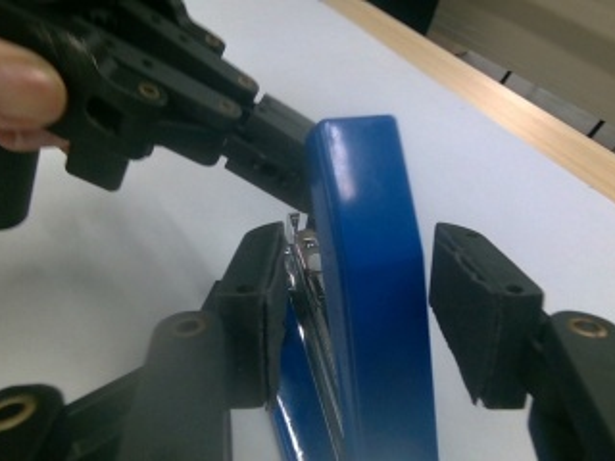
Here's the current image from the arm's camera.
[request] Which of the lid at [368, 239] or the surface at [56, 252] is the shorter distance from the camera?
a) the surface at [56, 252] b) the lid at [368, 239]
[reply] b
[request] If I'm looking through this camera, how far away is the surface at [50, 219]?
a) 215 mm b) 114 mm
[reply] a
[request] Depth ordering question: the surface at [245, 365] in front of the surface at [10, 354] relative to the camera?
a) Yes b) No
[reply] a
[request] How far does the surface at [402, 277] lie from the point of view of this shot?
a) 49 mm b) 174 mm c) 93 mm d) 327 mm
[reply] c
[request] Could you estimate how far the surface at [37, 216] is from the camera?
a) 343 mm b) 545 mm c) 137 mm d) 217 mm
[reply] d
